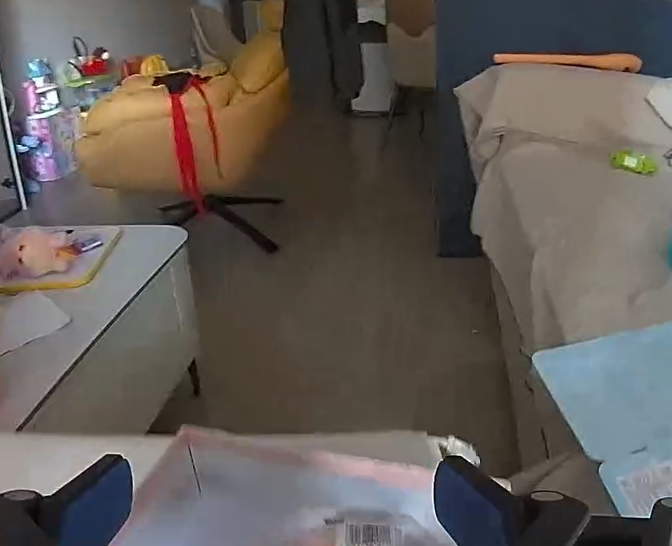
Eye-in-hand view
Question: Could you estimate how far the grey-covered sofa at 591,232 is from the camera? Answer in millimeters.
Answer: 964mm.

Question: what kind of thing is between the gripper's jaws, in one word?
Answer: box

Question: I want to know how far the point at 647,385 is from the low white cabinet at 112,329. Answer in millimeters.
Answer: 729mm.

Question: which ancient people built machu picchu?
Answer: the inca

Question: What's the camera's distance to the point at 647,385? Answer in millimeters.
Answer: 592mm.

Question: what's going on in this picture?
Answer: it's a cluttered living room seen from above a gripper, with a yellow armchair, a low white cabinet and a sofa under a beige-grey cover.

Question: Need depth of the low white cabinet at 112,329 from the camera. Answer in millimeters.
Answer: 840mm.

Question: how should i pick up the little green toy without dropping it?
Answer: grip it gently by its sides

